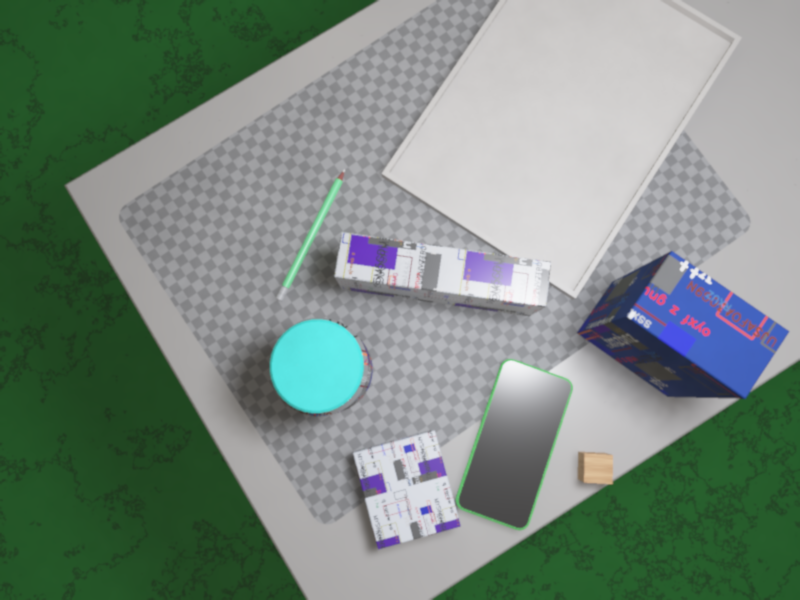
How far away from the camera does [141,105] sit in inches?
60.77

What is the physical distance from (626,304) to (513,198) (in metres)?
0.183

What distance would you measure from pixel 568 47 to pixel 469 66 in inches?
3.84

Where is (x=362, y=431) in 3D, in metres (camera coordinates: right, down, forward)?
(-0.034, 0.120, 0.682)

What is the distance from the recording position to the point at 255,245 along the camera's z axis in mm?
704

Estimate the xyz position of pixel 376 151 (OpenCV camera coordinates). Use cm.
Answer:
(-2.2, -14.2, 71.4)

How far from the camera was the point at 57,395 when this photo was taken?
4.831 feet

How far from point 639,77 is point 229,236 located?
0.420 meters

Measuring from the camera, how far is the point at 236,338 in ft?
2.274

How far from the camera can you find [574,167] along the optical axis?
708 mm

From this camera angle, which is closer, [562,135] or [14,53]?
[562,135]

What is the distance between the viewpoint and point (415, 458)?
0.652m

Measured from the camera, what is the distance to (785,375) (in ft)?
4.832

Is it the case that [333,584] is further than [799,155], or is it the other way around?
[799,155]

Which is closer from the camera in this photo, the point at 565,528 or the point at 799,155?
the point at 799,155

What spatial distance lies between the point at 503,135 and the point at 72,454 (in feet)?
3.752

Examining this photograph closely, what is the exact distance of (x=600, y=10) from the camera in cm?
72.7
